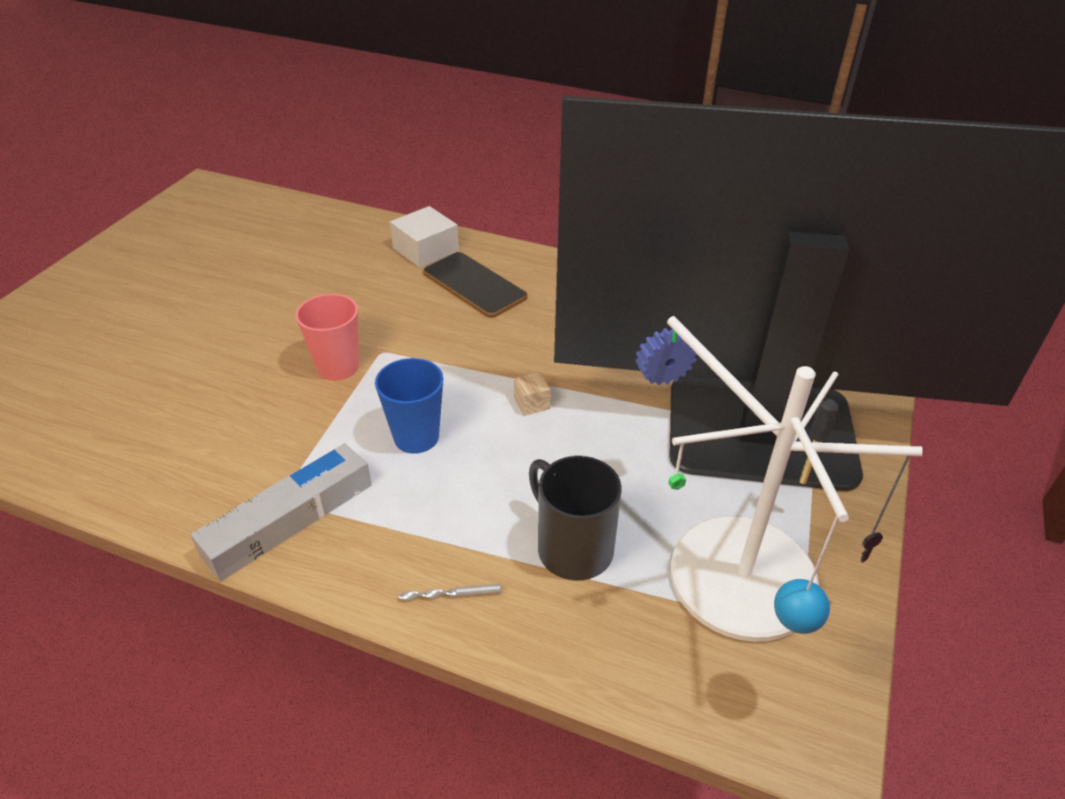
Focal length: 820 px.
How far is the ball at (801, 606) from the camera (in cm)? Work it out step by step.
True span ≈ 4.1 cm
Opposite edges: (774, 606), (829, 606)
Apparent span = 829 - 774 = 55 px
Depth = focal length · true span / apparent span = 820 · 4.1 / 55 = 61.1 cm
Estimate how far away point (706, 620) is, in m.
0.790
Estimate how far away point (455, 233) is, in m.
1.264
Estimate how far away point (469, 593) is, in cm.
81.7
